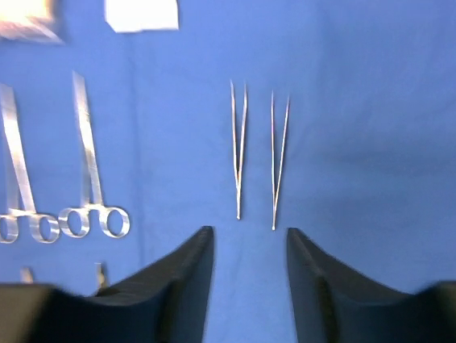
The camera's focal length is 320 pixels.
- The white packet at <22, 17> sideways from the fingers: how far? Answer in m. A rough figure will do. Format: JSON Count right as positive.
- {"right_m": -0.20}
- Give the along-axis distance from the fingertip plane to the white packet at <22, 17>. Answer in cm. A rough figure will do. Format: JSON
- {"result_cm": 21}
